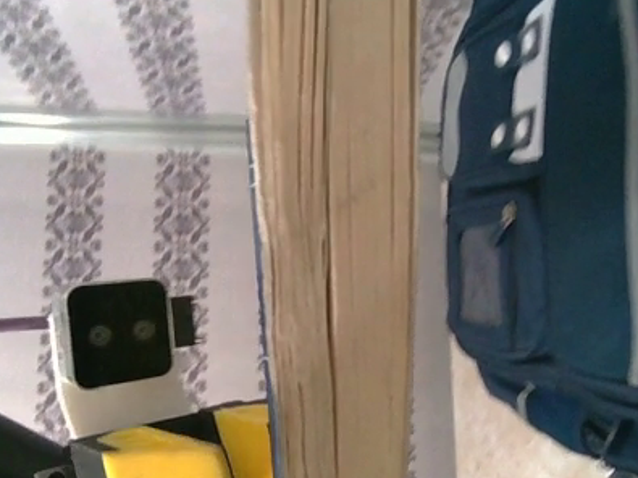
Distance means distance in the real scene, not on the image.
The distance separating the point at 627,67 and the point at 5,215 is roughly 747 millimeters.
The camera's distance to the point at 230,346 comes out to 807 millimeters.
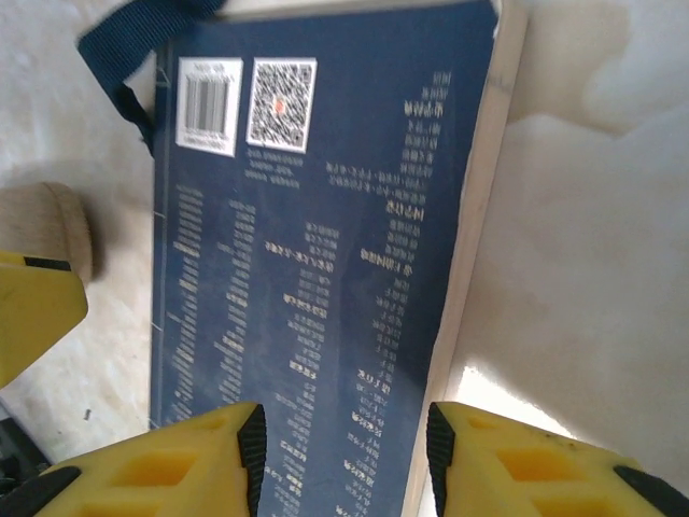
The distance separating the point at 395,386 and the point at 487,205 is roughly 51 millimeters.
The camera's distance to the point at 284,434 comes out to 141 millimeters.
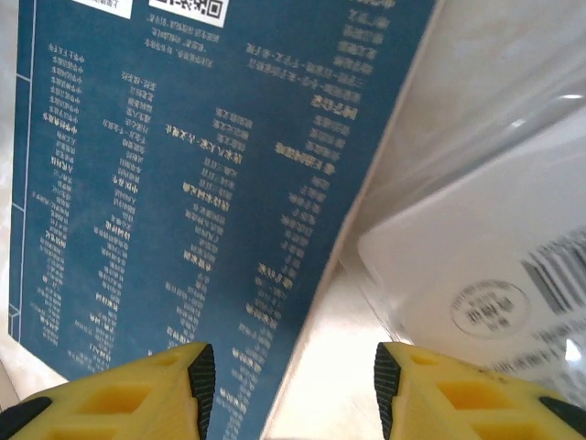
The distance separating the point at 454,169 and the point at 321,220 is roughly 34 millimeters.
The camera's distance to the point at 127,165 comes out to 113 millimeters.
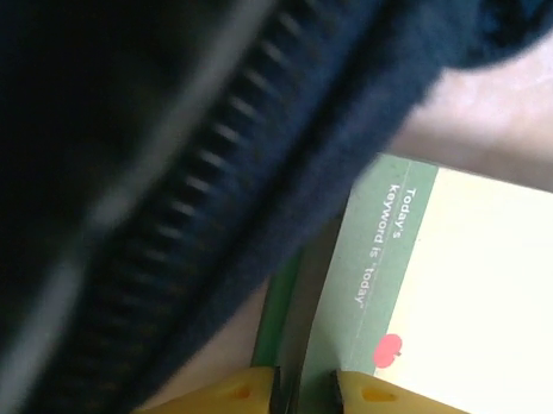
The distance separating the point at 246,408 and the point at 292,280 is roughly 25 millimeters.
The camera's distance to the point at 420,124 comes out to 99 millimeters.
